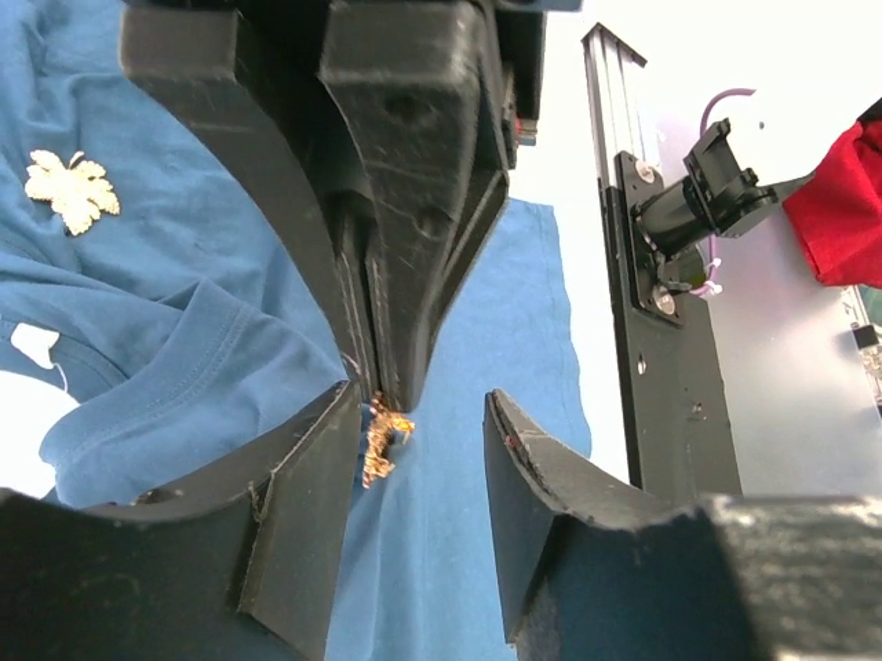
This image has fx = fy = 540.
[request] How far is the pale leaf-shaped logo from the closed-fingertip point along each camera axis (x right, y up, z backward)? Report x, y, z in cm, measured from the fingertips.
[reply] (-17.3, 9.0, -11.5)
